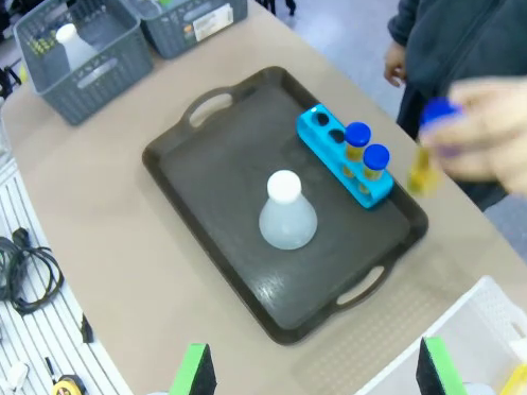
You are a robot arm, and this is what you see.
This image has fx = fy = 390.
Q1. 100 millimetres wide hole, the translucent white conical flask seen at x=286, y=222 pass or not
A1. yep

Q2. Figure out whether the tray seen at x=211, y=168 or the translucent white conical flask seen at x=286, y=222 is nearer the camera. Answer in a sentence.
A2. It looks like the translucent white conical flask is nearer.

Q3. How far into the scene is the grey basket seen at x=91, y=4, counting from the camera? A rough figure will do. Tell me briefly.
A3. 670 millimetres, roughly.

